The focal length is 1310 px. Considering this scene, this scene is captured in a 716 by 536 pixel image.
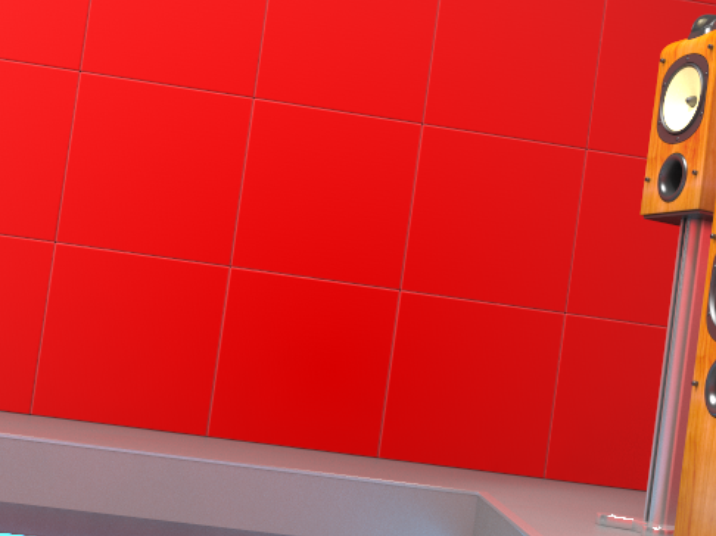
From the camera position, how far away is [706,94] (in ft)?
8.28

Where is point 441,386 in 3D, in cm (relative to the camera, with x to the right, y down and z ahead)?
(25, 35, 385)

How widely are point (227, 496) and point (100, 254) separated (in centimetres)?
110

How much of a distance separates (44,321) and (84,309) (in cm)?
12

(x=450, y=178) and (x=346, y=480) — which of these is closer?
(x=346, y=480)

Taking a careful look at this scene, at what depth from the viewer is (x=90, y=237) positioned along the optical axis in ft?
12.7

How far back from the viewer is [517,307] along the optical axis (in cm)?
388

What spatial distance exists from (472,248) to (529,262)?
7.0 inches

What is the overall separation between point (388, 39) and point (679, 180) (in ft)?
4.93

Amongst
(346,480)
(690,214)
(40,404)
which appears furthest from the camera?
(40,404)

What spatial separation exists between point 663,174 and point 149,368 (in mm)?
1790

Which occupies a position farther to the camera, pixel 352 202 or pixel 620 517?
pixel 352 202

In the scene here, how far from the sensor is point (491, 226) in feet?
12.8

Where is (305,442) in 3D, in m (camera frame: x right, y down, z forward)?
(-0.15, 0.51, 3.83)

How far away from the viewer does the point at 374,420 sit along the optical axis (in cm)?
384

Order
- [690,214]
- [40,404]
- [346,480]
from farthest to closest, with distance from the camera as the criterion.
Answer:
1. [40,404]
2. [346,480]
3. [690,214]

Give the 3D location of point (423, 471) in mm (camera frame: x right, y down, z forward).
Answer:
(177, 551, 3504)

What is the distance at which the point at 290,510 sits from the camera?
302cm

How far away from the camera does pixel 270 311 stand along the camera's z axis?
386cm

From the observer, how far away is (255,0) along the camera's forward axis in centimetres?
392

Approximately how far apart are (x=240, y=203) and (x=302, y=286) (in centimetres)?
30

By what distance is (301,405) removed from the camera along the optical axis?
3838 mm

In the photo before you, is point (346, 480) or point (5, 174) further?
point (5, 174)
